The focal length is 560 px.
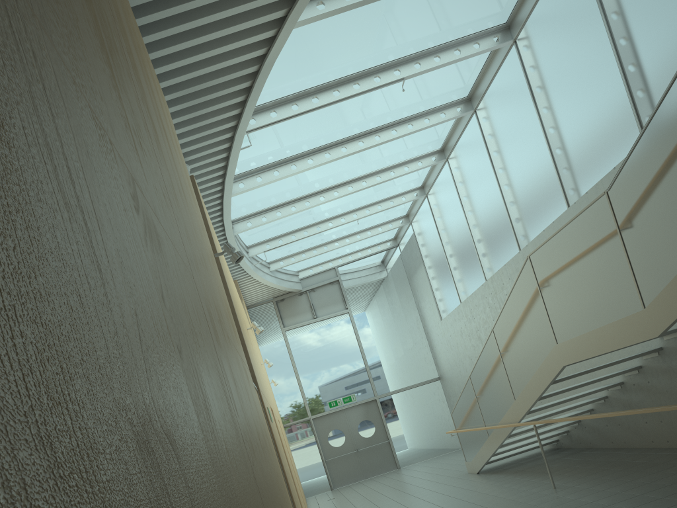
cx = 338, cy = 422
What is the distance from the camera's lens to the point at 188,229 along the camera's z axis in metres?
2.28

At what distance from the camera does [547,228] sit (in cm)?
840

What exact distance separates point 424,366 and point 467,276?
4.48m

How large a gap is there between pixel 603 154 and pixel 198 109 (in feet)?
15.7

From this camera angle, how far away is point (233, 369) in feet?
7.96

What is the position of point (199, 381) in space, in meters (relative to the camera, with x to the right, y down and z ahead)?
(-0.30, -0.09, 1.22)

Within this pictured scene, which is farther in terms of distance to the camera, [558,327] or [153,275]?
[558,327]

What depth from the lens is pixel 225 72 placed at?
5.79 meters

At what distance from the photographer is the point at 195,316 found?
1.54 meters

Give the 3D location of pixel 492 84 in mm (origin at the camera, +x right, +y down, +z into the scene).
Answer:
(2392, -5256, 8742)

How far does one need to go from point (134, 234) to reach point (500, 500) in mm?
6825

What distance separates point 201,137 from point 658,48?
499 centimetres

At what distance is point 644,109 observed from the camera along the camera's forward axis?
19.6 feet

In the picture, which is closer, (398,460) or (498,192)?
(498,192)

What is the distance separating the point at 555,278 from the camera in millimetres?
5675

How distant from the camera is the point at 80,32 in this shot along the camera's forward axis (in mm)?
1057

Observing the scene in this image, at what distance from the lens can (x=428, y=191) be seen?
12696mm

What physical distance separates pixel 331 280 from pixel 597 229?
1180 centimetres

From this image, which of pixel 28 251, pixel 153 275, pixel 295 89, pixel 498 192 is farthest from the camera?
pixel 498 192

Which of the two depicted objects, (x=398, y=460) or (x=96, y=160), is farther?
(x=398, y=460)

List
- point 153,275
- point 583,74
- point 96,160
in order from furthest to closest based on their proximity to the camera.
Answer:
point 583,74 → point 153,275 → point 96,160

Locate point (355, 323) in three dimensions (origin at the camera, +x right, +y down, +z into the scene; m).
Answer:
(0.48, -2.84, 16.12)

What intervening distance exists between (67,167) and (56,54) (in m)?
0.26
